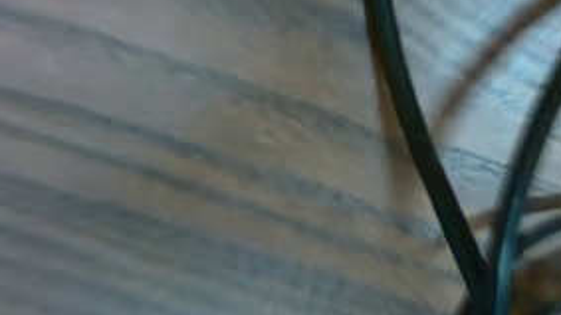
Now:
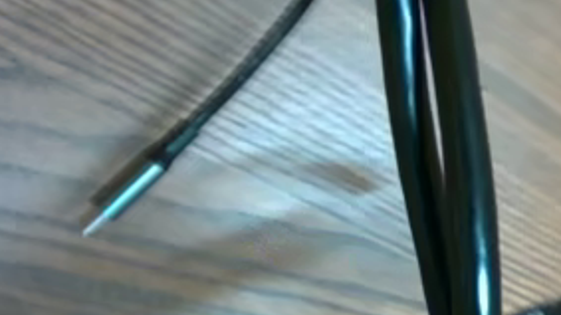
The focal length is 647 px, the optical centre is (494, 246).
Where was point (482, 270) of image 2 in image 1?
moved
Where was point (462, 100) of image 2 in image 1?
moved
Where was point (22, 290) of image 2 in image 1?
[113, 243]
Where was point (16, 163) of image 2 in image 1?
[107, 30]
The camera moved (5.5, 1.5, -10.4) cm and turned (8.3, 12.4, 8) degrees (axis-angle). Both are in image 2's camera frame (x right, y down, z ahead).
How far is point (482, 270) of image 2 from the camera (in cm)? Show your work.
Same point in image 1: it moved, so can't triangulate
Estimated depth ≈ 8.6 cm
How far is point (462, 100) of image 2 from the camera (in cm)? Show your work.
Same point in image 1: it moved, so can't triangulate
Estimated depth ≈ 8.7 cm
